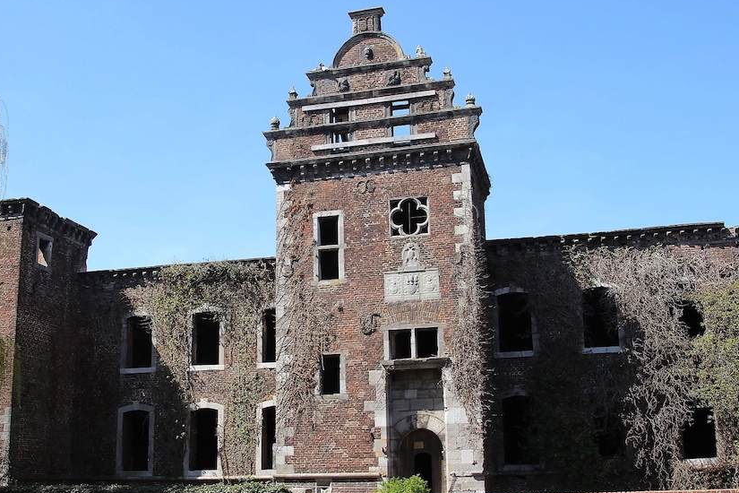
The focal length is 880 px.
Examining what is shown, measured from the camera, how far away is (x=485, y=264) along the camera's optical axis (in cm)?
2280

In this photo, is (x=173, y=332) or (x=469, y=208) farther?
(x=173, y=332)

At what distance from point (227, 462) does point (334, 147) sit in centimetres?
936

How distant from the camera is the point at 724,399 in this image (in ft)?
70.3

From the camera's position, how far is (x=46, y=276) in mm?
24967

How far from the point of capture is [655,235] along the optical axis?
2366 centimetres

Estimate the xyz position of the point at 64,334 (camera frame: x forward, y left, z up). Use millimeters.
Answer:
(25621, 9144, -2642)

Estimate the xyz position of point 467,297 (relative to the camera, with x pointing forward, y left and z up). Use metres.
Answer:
(21.07, -2.31, -1.21)

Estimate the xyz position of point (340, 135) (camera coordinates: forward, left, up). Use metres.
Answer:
(22.92, 0.76, 2.89)

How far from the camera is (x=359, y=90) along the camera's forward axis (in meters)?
23.0

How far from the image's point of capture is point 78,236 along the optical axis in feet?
87.8

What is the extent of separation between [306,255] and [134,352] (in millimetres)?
7885

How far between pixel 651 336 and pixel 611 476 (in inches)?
145

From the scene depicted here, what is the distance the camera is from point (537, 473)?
22047 mm

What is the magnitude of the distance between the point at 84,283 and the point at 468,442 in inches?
524

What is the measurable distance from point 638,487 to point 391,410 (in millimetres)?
6322

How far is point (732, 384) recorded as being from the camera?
21386mm

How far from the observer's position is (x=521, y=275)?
2416cm

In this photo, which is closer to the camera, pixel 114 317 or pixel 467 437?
pixel 467 437

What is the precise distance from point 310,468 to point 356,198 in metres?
6.79
